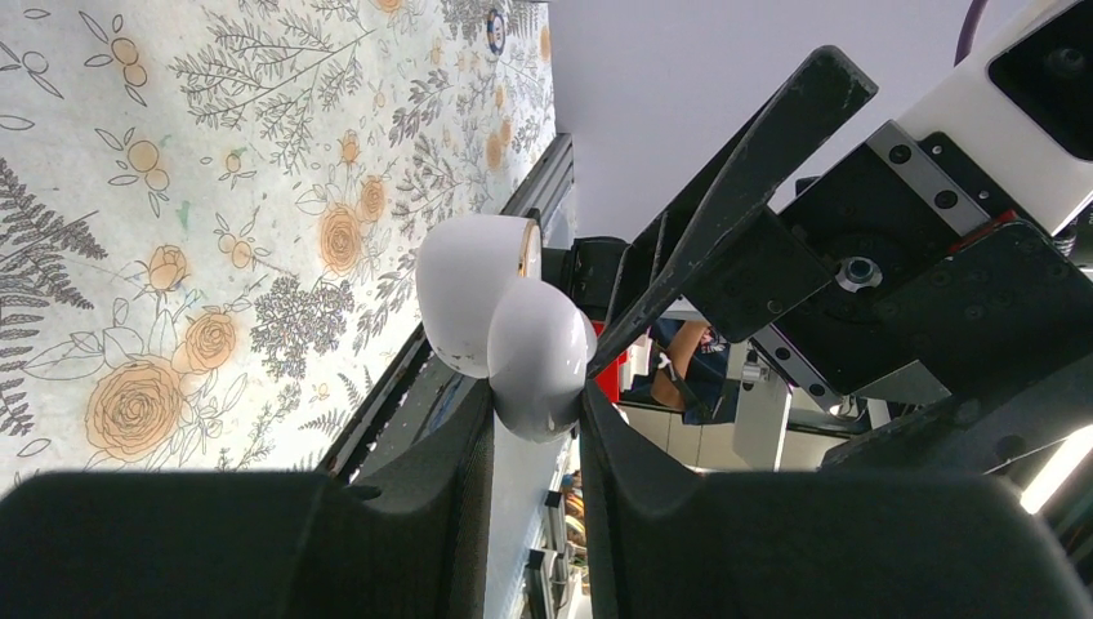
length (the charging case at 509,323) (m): 0.036
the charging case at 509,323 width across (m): 0.023
